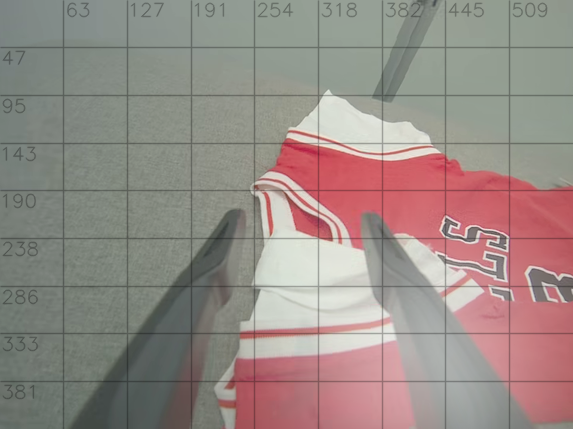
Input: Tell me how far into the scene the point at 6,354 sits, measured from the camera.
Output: Approximately 13.0 cm.
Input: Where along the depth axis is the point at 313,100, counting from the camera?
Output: Approximately 34.6 cm.
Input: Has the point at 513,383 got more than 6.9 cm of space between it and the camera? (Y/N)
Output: Y.
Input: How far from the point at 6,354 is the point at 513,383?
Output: Approximately 25.8 cm.
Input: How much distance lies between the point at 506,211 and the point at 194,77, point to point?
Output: Approximately 34.8 cm.
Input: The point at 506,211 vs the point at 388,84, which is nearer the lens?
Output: The point at 506,211.
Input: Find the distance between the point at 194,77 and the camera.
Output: Approximately 32.4 cm.
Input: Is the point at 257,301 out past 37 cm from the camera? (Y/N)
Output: N.
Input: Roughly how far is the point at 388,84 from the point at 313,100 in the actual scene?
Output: Approximately 45.2 cm.
